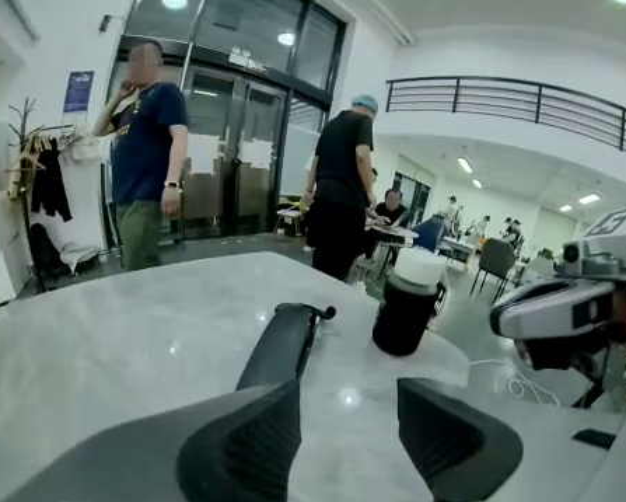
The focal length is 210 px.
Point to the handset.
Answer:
(277, 345)

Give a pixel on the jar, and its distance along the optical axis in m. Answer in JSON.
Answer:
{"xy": [405, 304], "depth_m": 0.265}

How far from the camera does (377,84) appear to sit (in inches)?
155.94

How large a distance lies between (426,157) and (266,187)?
3698 mm

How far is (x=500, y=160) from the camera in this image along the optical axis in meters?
3.128

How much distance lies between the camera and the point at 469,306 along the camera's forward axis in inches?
80.90

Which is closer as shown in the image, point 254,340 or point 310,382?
point 310,382

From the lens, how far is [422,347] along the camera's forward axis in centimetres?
30.7

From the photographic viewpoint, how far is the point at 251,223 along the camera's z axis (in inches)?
140.33

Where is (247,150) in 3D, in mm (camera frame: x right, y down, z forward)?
(-1028, -1546, 3162)

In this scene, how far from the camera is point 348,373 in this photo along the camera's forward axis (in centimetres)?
25.1

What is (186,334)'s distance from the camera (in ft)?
0.967

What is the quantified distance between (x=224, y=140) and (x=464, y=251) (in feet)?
14.295

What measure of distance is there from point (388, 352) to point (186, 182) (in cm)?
325.6

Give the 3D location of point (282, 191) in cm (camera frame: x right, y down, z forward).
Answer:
(-56.0, -107.2, 381.7)

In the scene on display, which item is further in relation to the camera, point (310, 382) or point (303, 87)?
point (303, 87)

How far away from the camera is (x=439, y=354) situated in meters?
0.290

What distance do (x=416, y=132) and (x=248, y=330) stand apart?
473.5 centimetres
